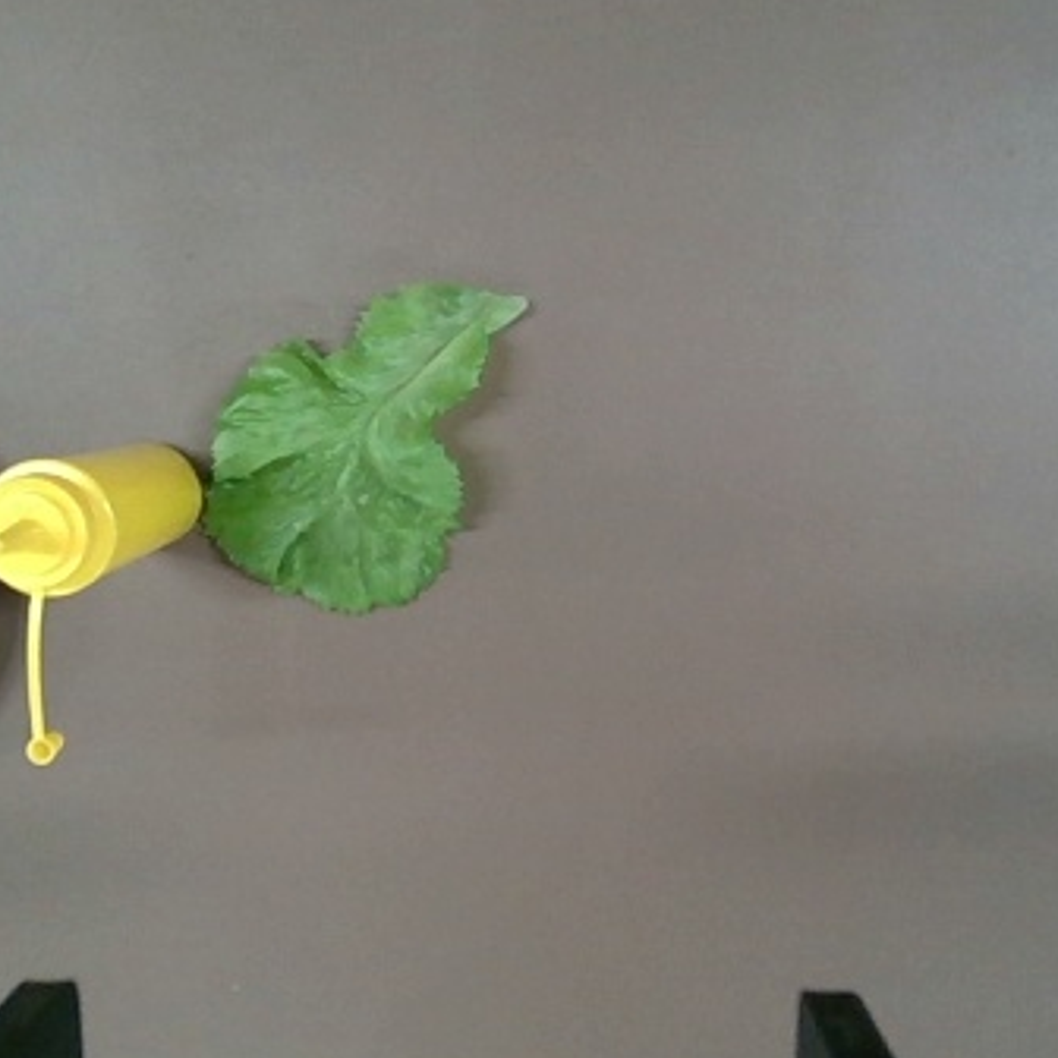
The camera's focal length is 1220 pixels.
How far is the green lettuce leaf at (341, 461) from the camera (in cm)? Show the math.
Real span ≈ 13.8 cm
Edge pixels: (301, 593), (393, 295)
Apparent span = √((393 − 301)² + (593 − 295)²) = 312 px
Depth = focal length × real span ÷ apparent span = 1220 × 13.8 ÷ 312 = 54.0 cm
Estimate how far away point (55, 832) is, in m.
0.58
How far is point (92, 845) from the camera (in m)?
0.58
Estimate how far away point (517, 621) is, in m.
0.56
